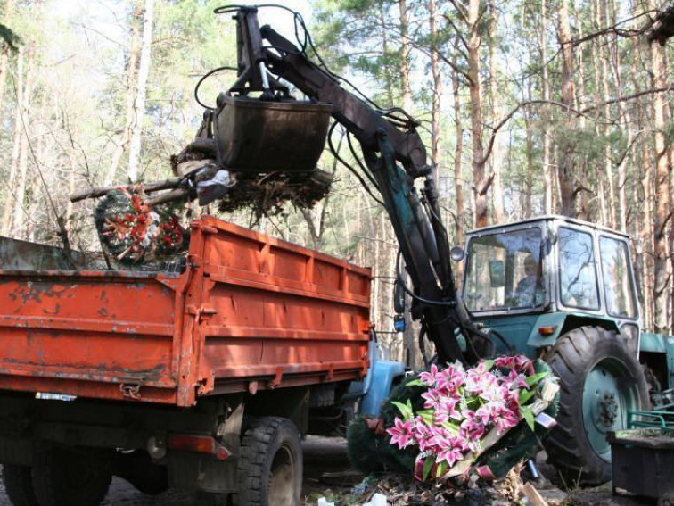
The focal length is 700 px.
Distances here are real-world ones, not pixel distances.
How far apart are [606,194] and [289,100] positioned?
3010cm

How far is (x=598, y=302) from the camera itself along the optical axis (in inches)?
273

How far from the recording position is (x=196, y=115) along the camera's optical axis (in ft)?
72.5

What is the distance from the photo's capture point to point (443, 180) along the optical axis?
38.8m

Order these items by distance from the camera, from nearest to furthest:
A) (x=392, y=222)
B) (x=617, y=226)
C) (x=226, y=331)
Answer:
(x=226, y=331) → (x=392, y=222) → (x=617, y=226)

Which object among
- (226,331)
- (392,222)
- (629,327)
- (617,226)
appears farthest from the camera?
(617,226)

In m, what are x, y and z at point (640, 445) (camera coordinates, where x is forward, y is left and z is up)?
(5.04, -2.19, -1.39)

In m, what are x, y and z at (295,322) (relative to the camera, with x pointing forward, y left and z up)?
(5.07, 0.30, -0.51)

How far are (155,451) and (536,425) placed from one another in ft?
7.82

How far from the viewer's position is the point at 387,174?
227 inches

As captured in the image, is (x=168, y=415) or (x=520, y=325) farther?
(x=520, y=325)

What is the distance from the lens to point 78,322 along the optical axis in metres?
3.98

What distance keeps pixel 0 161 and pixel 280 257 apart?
26.8 meters

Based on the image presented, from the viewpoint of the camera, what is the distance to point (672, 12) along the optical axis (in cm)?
628

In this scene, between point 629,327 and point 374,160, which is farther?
point 629,327

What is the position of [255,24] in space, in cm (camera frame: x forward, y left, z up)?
(523, 61, 171)

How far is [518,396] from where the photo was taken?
178 inches

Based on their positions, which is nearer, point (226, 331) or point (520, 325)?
point (226, 331)

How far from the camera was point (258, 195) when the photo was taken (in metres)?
6.21

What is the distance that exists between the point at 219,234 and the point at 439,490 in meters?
2.04

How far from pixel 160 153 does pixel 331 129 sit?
45.0 ft

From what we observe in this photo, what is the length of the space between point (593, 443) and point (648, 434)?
0.69 m

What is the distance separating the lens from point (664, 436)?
5.55 meters
